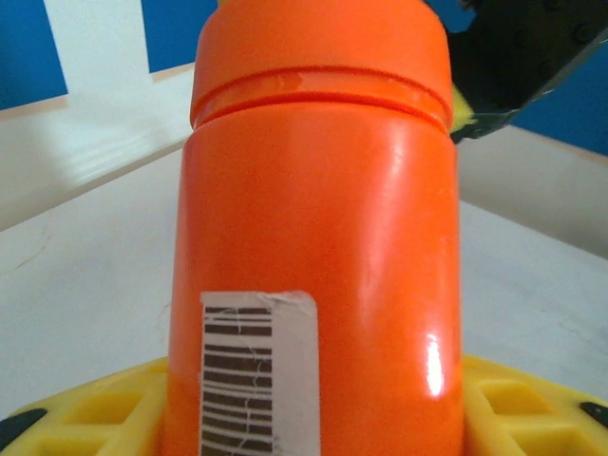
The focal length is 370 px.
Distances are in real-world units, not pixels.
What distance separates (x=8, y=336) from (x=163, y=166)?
321 millimetres

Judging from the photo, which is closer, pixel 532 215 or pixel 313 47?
pixel 313 47

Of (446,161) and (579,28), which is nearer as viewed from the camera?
(446,161)

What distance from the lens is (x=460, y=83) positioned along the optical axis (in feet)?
0.494

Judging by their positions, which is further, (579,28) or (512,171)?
(512,171)

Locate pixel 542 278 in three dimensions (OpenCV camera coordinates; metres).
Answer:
(0.326, 0.070, 0.507)

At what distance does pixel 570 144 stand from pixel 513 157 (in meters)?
0.079

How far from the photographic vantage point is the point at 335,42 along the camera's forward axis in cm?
5.4

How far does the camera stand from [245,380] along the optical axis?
5.3 centimetres

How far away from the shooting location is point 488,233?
1.875ft

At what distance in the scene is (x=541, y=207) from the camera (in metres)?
0.630

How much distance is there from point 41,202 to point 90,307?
0.660 ft

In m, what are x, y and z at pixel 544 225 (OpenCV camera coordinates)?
(0.416, -0.003, 0.641)

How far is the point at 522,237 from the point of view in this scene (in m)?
0.575

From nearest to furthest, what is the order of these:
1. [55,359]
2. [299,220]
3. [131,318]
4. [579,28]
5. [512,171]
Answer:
[299,220] → [579,28] → [55,359] → [131,318] → [512,171]

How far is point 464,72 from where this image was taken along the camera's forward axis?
0.153 metres

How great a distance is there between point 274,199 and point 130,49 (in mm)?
561

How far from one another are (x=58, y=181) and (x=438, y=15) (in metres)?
0.608

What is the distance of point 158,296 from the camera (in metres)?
0.398

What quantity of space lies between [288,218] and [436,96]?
0.033m

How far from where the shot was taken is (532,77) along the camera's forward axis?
14.1 centimetres

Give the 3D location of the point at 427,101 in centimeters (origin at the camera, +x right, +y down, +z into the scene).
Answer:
(2.0, -2.1, 6.1)

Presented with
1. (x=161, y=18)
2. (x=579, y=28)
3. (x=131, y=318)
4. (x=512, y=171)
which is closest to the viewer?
(x=579, y=28)
